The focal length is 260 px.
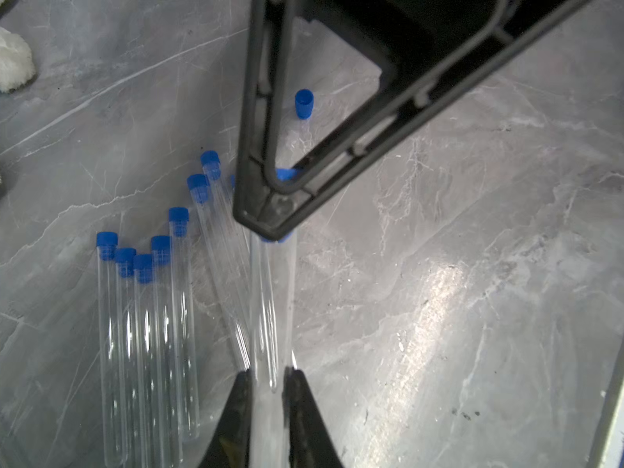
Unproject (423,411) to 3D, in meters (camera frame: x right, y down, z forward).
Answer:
(0.074, 0.112, 0.188)

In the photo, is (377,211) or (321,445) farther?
(377,211)

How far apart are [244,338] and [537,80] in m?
0.310

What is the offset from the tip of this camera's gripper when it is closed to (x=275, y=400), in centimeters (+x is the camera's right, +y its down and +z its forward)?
(-1.4, 5.7, 8.4)

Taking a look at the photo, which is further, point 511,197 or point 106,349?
point 511,197

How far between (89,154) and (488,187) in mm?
344

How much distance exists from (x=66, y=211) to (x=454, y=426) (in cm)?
34.2

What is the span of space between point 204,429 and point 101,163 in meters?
0.228

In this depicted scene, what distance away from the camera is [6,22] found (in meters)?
0.251

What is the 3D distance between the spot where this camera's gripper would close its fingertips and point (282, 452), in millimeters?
83

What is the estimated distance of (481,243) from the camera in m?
0.213

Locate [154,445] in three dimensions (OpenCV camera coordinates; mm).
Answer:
(-113, 141, 174)

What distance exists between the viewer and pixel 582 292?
0.684 ft

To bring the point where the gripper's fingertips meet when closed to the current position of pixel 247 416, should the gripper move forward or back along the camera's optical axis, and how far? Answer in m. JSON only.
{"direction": "back", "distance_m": 0.026}

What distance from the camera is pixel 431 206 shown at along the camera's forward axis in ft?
0.714

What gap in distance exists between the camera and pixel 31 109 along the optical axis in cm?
22.8

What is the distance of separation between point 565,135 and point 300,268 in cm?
23.2

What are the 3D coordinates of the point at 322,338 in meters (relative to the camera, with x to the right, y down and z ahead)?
(0.006, 0.071, 0.194)

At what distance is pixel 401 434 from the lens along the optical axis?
0.605ft

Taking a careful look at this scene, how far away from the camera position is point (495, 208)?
21.9 cm

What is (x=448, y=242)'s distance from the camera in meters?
0.212

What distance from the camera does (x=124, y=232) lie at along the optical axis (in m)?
0.205

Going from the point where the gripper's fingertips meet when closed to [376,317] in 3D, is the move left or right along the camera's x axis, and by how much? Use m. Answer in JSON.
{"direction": "right", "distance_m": 0.057}

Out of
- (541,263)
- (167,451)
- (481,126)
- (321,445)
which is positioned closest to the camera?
(321,445)

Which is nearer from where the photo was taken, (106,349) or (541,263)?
(106,349)

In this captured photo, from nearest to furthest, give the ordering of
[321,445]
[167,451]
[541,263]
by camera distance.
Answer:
[321,445] < [167,451] < [541,263]

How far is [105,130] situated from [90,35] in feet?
0.377
